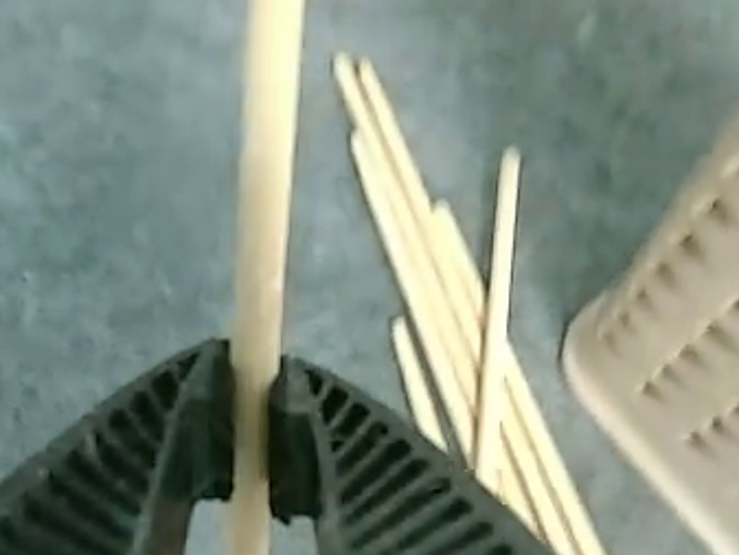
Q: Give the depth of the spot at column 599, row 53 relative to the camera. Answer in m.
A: roughly 0.322 m
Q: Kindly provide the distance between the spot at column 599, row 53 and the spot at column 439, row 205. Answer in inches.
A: roughly 3.1 in
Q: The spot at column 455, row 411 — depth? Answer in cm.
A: roughly 27.4 cm
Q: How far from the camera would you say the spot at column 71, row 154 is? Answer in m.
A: roughly 0.296 m
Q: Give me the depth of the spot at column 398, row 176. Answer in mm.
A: roughly 299 mm
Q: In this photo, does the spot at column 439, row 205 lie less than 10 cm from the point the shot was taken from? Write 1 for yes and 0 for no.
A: 0
